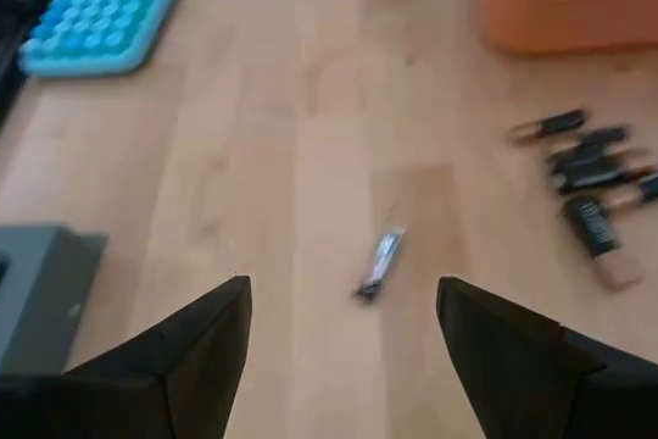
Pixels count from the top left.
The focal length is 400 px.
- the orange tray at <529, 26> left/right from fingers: right: 12.0 centimeters
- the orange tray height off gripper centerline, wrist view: up: 8.7 centimeters
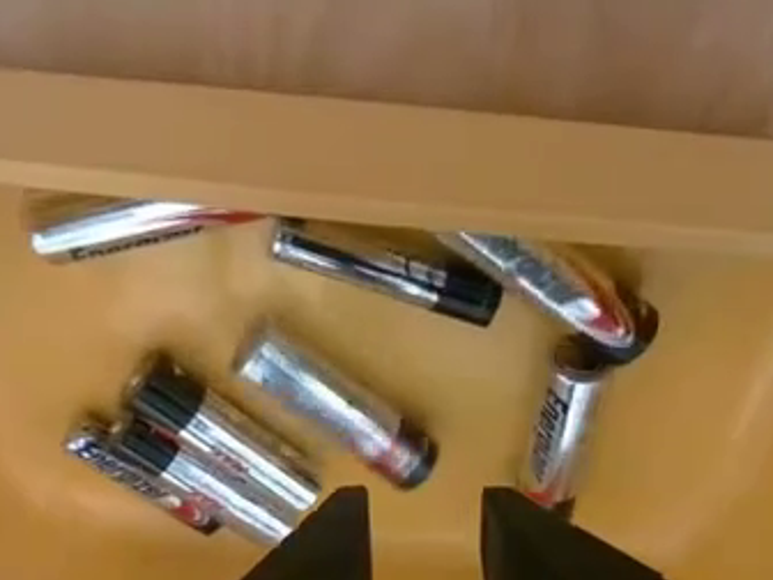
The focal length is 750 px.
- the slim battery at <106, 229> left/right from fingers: left: 5.5 centimeters
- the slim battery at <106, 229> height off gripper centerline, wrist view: up: 3.9 centimeters
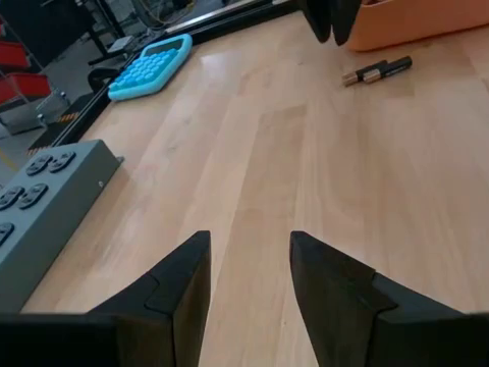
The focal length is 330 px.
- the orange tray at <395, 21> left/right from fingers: right: 15.3 centimeters
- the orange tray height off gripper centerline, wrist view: up: 9.8 centimeters
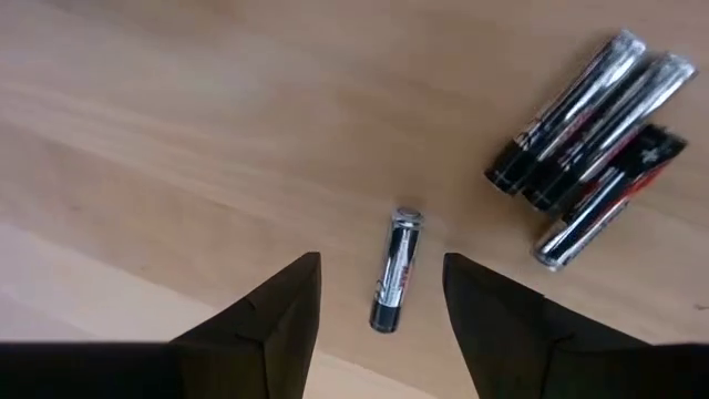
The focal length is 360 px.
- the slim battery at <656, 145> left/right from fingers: right: 6.1 centimeters
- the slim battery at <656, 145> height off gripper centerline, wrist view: up: 3.9 centimeters
